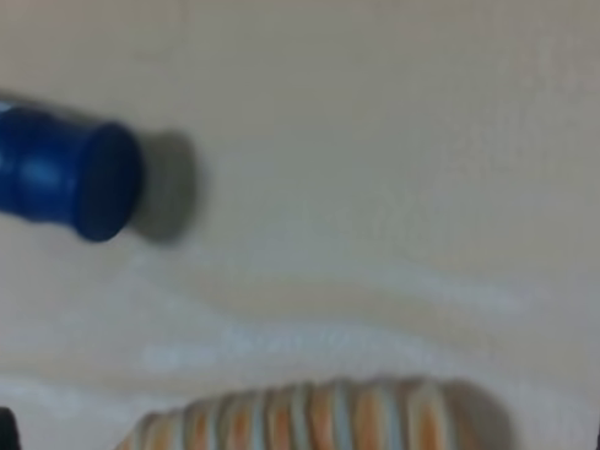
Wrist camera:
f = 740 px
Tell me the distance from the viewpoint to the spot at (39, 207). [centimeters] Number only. 30.3
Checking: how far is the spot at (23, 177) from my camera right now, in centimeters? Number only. 29.8
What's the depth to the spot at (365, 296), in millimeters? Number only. 310
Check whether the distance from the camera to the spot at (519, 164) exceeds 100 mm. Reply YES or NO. YES
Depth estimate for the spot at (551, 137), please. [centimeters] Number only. 28.6
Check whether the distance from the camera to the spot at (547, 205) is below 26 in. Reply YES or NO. YES
